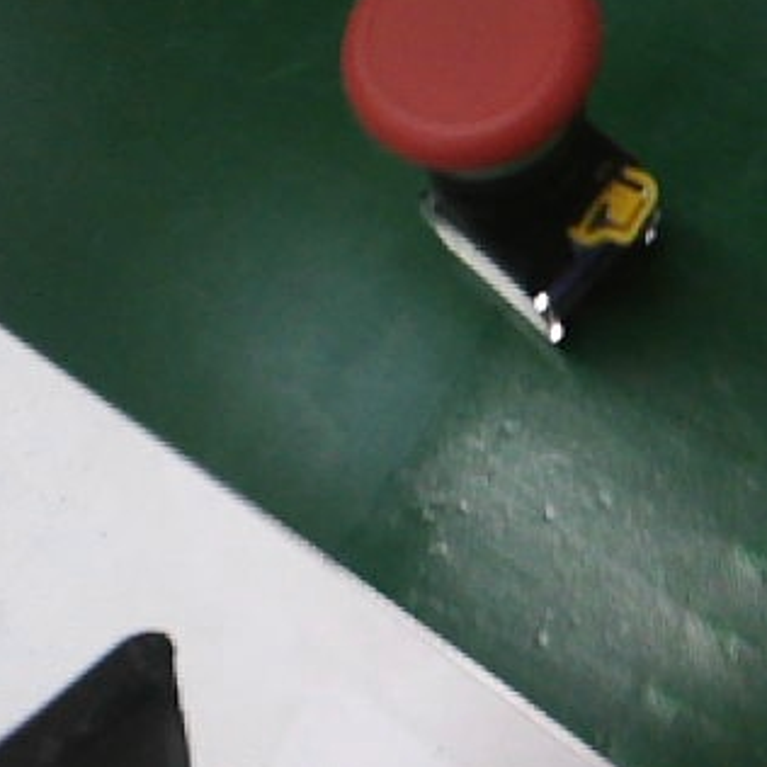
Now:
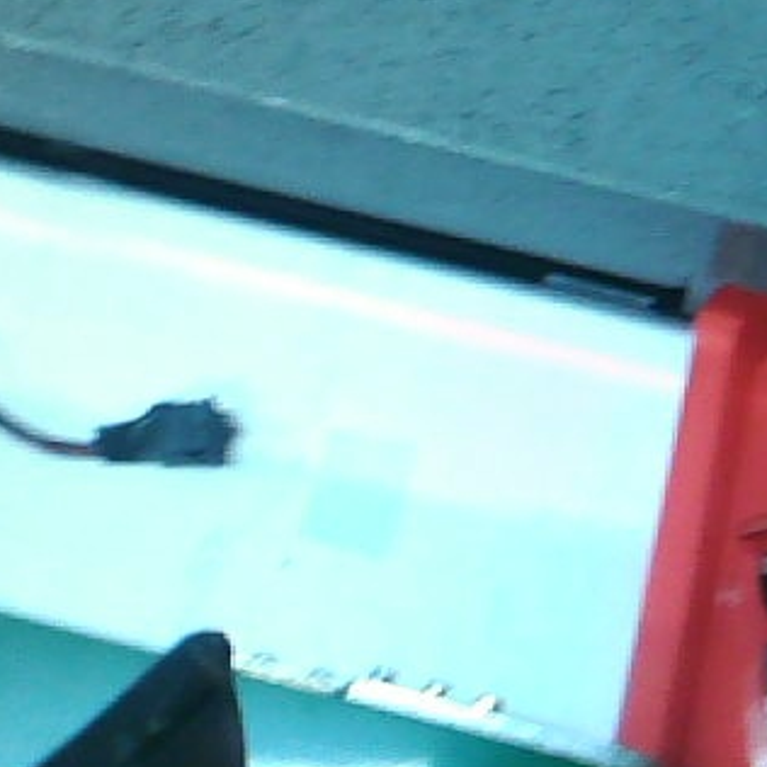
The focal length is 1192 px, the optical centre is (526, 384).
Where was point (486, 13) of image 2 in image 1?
out of view
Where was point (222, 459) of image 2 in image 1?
out of view
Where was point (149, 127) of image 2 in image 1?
out of view
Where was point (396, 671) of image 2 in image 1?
out of view
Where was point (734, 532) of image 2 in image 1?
out of view
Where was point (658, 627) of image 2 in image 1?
out of view
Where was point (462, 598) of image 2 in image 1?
out of view
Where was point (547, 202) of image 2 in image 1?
out of view
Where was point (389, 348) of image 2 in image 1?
out of view
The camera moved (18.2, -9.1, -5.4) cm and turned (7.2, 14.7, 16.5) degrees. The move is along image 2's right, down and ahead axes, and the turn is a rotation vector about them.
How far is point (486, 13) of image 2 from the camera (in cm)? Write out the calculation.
In image 1: out of view, so can't triangulate
Depth ≈ 35.2 cm
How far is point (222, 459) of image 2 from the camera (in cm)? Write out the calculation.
In image 1: out of view, so can't triangulate
Depth ≈ 39.1 cm
